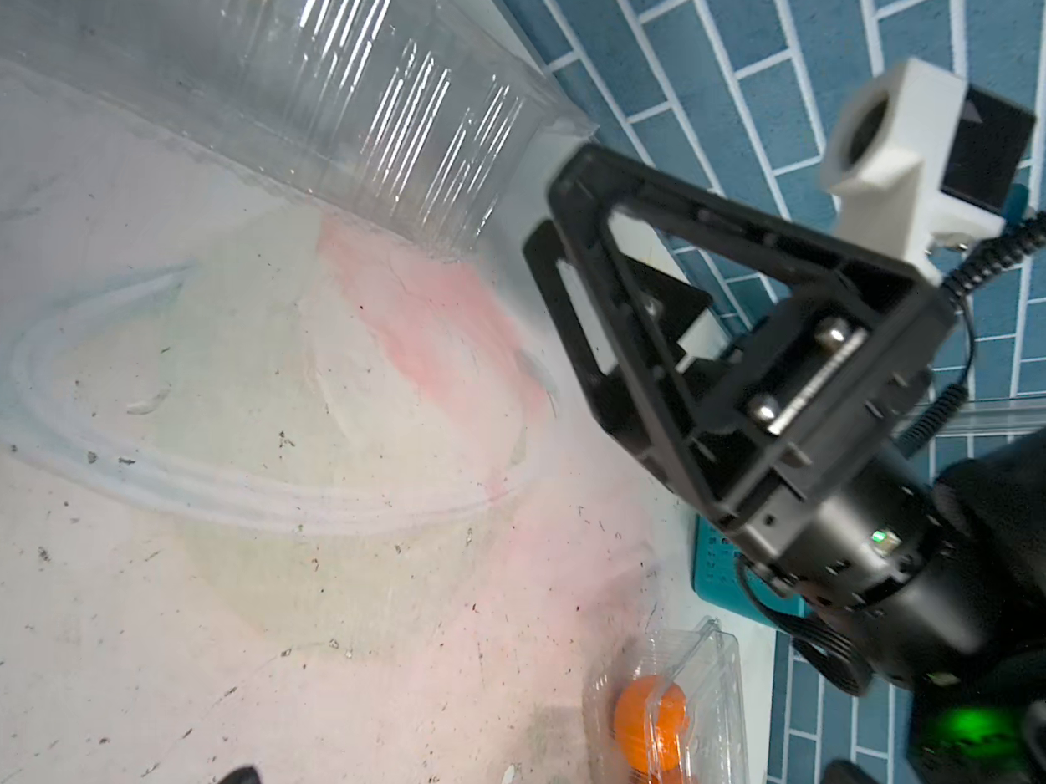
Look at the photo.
Prompt: To set a sponge in the same half of the image as the part of the container at (278, 35), should the robot put it in the right or left half?
Response: left

Prompt: Pushing the teal basket at (718, 589) from its left side in the image, would it travel toward the middle or the edge of the photo?
Response: the edge

Prompt: Suppose someone pokes the teal basket at (718, 589) so it slides right in the picture; does it go away from the centre or toward the centre of the frame?
Response: away from the centre

